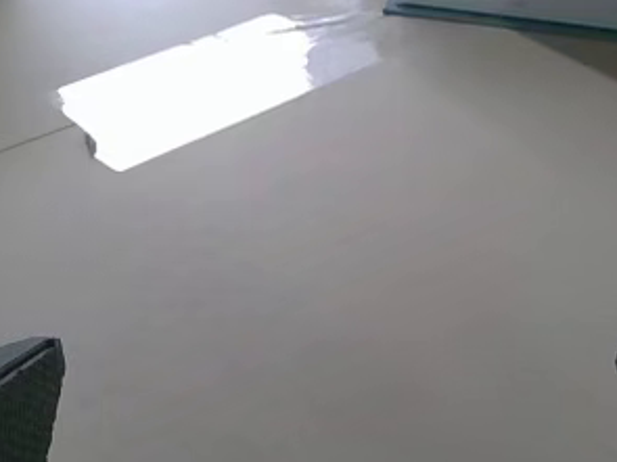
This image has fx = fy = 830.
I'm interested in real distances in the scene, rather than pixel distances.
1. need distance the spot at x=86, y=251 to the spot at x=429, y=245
My estimate is 93 mm.
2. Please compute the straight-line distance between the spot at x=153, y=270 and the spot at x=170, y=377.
I'd say 38 mm.
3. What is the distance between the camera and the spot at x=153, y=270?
214 mm from the camera.
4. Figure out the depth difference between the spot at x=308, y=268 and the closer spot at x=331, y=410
Around 38 mm, I think.
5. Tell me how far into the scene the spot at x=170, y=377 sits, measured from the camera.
185 mm from the camera.
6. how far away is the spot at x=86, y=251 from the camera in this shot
The spot at x=86, y=251 sits about 219 mm away.
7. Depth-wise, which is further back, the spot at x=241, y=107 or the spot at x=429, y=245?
It would be the spot at x=241, y=107.
